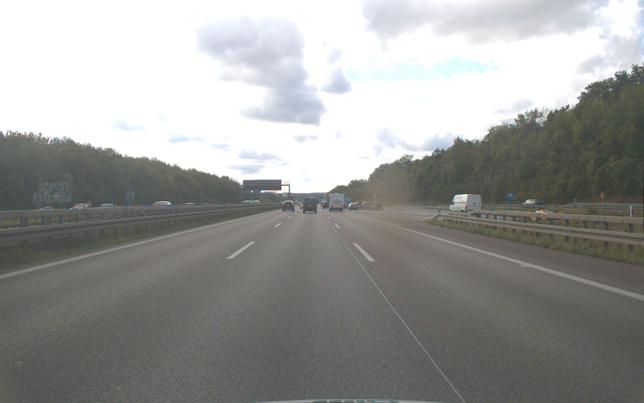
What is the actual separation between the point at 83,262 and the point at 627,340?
38.7 ft

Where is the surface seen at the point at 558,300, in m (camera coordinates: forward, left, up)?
(8.62, -3.68, -1.55)

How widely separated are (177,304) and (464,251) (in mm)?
11738

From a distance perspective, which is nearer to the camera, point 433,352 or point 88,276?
point 433,352

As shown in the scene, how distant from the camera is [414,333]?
21.0 ft

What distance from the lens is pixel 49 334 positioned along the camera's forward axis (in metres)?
6.09

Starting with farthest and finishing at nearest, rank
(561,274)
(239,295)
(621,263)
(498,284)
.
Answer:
(621,263), (561,274), (498,284), (239,295)

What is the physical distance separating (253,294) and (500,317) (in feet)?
12.8

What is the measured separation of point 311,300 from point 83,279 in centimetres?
471

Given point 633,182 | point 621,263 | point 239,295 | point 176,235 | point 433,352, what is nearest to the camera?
point 433,352

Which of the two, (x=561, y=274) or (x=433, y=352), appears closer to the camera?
(x=433, y=352)

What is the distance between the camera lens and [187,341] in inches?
234

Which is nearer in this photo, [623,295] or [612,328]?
[612,328]

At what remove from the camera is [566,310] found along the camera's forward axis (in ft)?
25.9

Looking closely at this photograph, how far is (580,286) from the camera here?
10.1 metres

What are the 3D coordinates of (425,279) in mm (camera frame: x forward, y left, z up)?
(10875, -1971, -1558)

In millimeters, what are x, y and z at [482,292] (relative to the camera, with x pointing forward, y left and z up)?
(9398, -2692, -1560)

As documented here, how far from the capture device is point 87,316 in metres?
7.07

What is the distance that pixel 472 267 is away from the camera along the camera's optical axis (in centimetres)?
1302

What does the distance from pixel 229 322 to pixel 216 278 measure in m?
3.95

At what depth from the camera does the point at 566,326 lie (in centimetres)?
682

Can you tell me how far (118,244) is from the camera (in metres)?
18.2

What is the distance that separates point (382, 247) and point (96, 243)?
9470 mm
